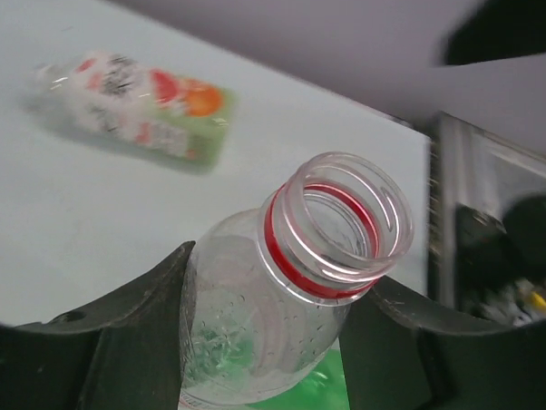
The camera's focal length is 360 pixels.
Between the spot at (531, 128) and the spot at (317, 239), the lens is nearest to the spot at (317, 239).
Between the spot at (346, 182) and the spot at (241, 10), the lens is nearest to the spot at (346, 182).
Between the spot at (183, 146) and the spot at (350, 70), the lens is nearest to the spot at (183, 146).
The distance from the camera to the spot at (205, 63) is 54.6 cm.
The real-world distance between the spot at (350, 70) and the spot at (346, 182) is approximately 58.7 cm.
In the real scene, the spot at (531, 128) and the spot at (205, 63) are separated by 57.0 cm, point to point.
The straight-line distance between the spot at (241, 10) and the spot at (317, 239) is 60.6 cm.
